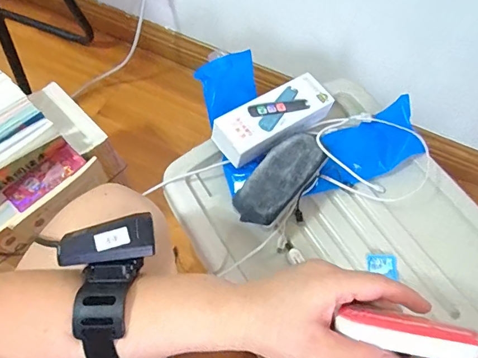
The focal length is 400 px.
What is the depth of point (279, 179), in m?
0.508
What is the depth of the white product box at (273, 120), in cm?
57.3
